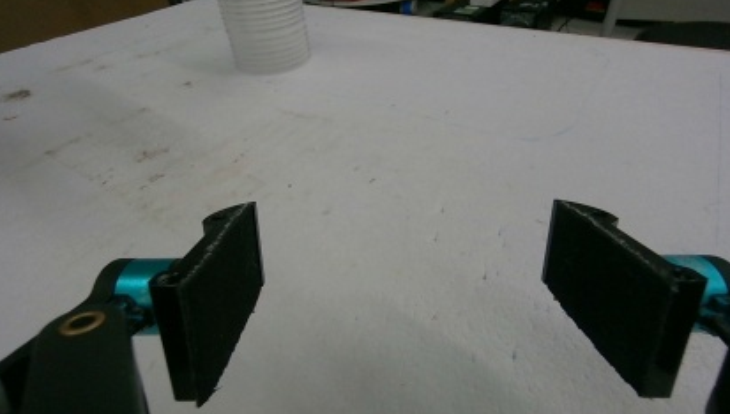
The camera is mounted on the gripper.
estimated depth of pixel (243,338): 5.5 inches
camera-to-pixel (522,115) distance: 9.8 inches
foreground pick, pixel (207,107) vs pixel (561,239): Pixel (561,239)
pixel (435,105) distance from pixel (414,186): 3.7 inches
camera range to pixel (704,308): 2.7 inches
pixel (435,105) depth (from camera): 10.5 inches
pixel (414,186) distance from viewpoint: 7.9 inches
